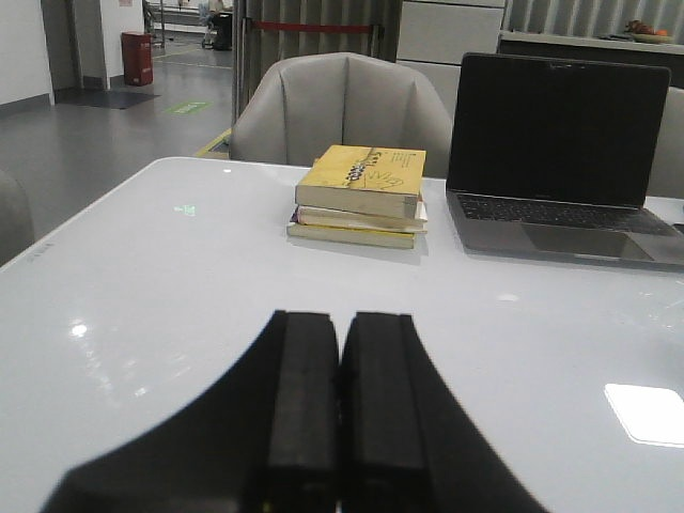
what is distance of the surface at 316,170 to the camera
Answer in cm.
about 67.9cm
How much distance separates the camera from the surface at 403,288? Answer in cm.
about 53.3cm
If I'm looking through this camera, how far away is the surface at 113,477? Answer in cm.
about 6.1cm
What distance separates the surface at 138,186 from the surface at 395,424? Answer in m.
about 0.736m
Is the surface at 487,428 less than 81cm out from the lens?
yes
